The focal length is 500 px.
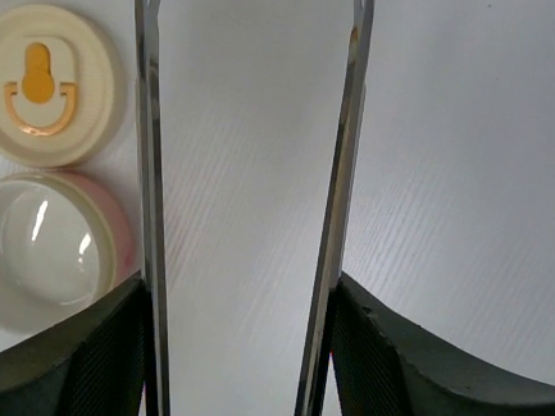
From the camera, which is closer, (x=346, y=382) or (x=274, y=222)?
(x=346, y=382)

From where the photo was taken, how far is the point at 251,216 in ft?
1.180

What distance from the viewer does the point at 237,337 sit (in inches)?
14.69

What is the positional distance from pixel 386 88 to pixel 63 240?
0.254 meters

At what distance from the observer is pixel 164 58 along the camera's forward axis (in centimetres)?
35.0

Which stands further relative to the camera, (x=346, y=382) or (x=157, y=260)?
(x=157, y=260)

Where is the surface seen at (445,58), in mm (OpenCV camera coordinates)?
(110, -98, 333)

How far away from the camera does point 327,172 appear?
0.350 meters

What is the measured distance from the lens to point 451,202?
13.59 inches

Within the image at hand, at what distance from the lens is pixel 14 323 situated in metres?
0.337

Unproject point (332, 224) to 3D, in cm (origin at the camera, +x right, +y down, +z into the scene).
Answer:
(3.8, 1.2, 35.5)

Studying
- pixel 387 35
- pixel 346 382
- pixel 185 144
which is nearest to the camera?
pixel 346 382

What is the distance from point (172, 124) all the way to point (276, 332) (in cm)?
16.9

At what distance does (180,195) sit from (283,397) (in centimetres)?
17.0

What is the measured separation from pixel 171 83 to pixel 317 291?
18.1 cm

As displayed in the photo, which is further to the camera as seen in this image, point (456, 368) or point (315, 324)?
point (315, 324)

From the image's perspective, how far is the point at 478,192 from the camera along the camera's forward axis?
1.124 ft

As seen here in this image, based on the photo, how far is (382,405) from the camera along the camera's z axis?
91 mm

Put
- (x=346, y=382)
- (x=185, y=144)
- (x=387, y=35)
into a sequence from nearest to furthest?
(x=346, y=382) → (x=387, y=35) → (x=185, y=144)

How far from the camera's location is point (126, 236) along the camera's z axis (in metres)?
0.355

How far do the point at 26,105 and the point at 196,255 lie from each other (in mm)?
162

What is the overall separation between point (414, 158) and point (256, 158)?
107 mm

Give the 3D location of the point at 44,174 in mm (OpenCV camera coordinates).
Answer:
(-155, -22, 326)
